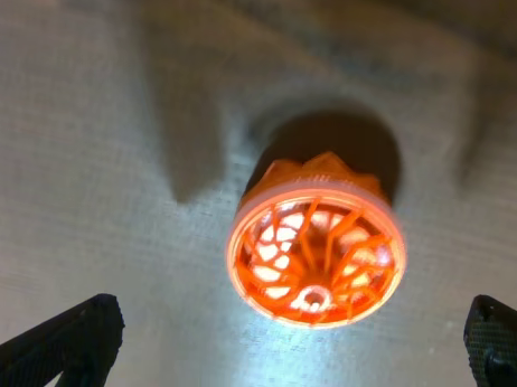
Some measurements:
* **hand move to the orange toy at (318, 247) (meters; use signs: + is left and up and forward):** -0.009, 0.015, 0.009
